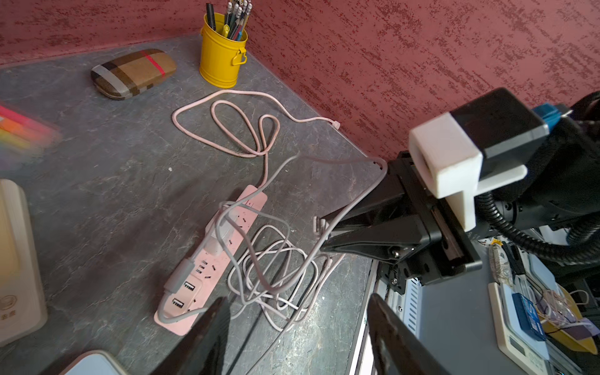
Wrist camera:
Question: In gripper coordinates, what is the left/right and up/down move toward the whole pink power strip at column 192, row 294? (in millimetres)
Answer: left by 136 mm and down by 153 mm

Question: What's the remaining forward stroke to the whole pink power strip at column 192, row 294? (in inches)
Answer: 4.8 in

